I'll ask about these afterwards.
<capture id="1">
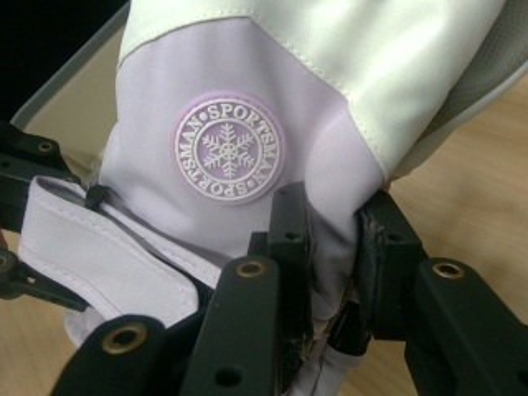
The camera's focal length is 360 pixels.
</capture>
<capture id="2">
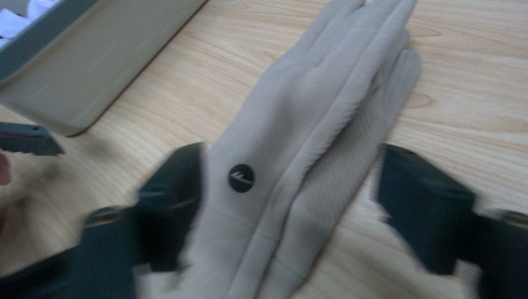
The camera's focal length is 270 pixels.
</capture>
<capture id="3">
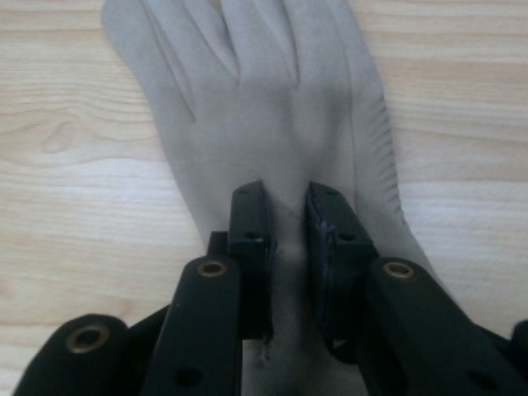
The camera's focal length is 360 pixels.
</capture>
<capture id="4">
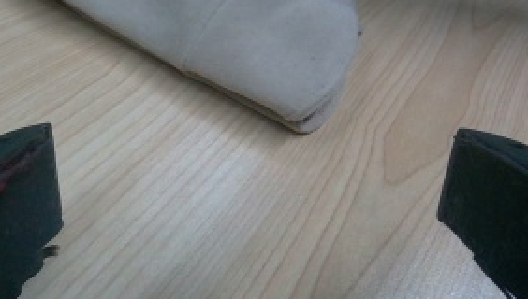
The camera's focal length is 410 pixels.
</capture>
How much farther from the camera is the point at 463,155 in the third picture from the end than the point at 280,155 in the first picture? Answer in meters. 0.056 m
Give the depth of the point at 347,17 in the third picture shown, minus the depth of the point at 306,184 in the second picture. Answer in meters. -0.022 m
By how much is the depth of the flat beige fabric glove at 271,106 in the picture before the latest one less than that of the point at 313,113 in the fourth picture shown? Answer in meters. 0.051 m
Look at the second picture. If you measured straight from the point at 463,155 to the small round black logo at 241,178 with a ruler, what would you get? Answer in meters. 0.124 m
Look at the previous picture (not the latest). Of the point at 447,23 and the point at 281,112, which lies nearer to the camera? the point at 281,112
